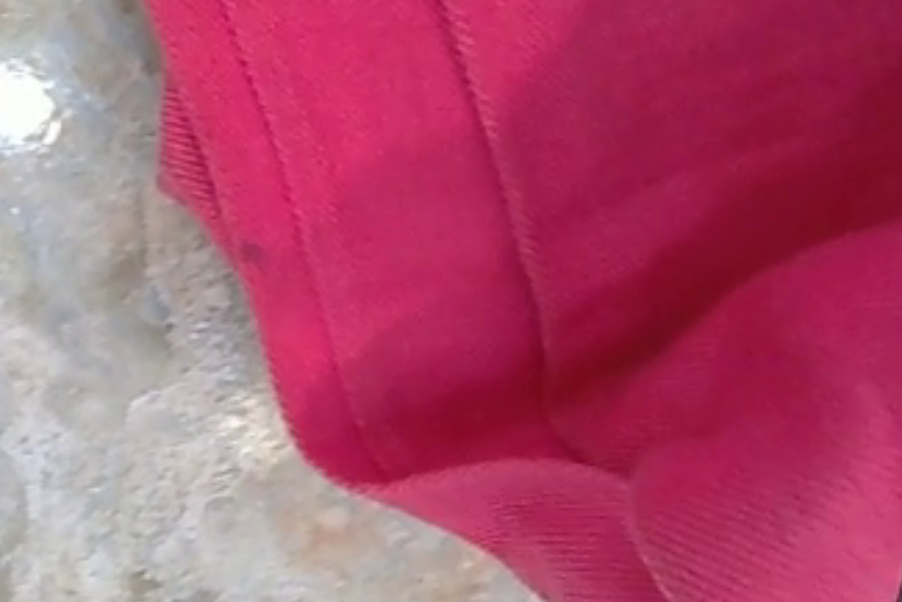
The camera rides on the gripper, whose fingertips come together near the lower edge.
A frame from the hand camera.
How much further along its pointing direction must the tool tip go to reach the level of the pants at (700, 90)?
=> 11.9 cm
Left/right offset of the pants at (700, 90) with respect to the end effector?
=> 6.0 cm to the right
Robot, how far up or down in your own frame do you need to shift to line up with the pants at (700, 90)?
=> 0.2 cm up
